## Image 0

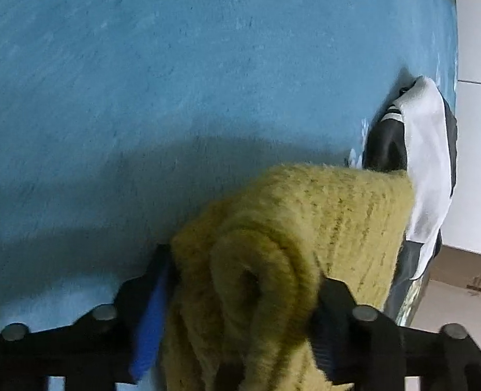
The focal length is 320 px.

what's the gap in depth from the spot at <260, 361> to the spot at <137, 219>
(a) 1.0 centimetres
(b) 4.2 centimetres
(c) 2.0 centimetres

c

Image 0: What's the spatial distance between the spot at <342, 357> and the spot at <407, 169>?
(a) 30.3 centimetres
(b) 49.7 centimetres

a

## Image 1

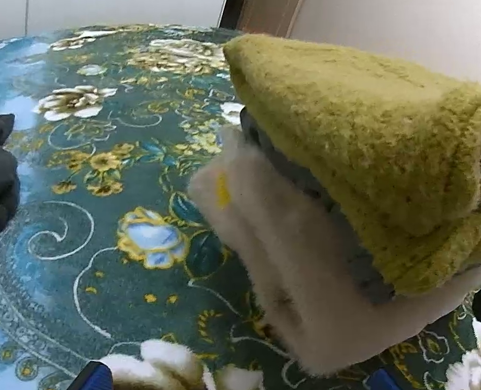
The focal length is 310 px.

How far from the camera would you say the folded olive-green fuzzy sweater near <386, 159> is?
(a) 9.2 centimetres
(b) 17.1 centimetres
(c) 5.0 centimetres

a

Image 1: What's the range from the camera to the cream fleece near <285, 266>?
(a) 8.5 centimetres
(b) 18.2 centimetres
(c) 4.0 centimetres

b

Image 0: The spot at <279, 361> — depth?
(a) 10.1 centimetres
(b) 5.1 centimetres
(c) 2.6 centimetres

a

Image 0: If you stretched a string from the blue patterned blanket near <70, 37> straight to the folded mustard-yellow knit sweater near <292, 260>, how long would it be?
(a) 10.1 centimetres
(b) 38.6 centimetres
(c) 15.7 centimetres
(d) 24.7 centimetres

a

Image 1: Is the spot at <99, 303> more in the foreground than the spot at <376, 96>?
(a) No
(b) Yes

a

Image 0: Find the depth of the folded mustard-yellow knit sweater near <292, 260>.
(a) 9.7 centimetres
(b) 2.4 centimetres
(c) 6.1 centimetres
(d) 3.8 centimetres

a

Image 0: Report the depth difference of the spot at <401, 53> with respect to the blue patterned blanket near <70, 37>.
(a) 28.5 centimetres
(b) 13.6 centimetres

a

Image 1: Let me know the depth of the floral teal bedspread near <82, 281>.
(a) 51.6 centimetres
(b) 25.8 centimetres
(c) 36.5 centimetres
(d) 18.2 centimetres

b

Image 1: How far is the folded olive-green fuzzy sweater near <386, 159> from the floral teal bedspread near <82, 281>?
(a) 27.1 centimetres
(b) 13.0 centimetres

a

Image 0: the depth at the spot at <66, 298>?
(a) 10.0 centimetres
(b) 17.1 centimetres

a

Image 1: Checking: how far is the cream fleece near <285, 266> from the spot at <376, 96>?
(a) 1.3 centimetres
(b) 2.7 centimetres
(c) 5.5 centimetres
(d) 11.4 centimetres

d

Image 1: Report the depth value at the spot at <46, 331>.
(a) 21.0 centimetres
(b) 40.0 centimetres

a

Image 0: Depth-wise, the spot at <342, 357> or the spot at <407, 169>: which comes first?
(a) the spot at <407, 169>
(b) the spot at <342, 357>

b

